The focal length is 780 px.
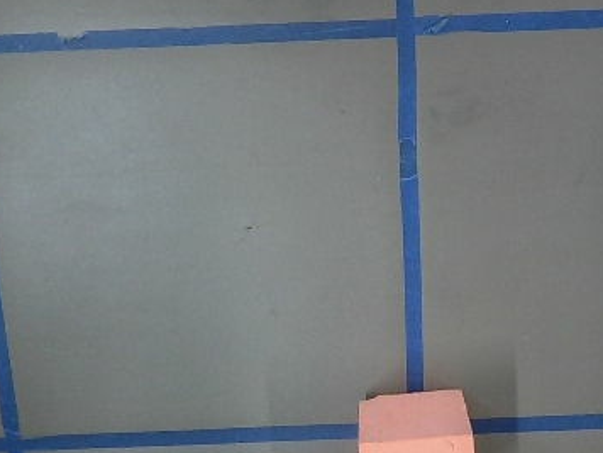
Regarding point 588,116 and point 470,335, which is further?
point 470,335

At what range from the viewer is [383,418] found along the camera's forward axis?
447mm

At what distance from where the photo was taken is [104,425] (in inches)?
19.66

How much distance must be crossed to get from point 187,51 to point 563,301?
259 mm

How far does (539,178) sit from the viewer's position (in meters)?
0.435

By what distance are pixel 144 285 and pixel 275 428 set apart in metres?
0.117

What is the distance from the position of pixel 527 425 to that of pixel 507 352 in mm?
50

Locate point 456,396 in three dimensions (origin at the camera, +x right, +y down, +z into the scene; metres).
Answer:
(0.092, 0.100, 0.461)

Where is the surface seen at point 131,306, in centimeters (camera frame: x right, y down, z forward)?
(-9.9, 4.7, 47.9)

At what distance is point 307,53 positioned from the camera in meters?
0.432

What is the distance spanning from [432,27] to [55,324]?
28.1cm

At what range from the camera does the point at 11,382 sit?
49.8cm

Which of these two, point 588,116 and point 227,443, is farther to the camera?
point 227,443

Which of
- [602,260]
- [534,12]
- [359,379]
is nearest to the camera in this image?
[534,12]

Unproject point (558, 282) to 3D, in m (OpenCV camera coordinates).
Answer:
(0.151, 0.033, 0.449)

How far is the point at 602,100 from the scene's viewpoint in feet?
1.382

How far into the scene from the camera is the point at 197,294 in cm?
47.3

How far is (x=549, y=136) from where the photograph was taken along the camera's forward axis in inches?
16.89

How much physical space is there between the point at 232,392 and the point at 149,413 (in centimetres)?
5.2

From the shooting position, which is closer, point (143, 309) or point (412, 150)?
point (412, 150)

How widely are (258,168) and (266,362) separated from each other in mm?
118

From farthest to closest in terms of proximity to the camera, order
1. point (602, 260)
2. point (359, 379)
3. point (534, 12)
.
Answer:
point (359, 379) → point (602, 260) → point (534, 12)

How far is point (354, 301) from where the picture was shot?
18.29 inches
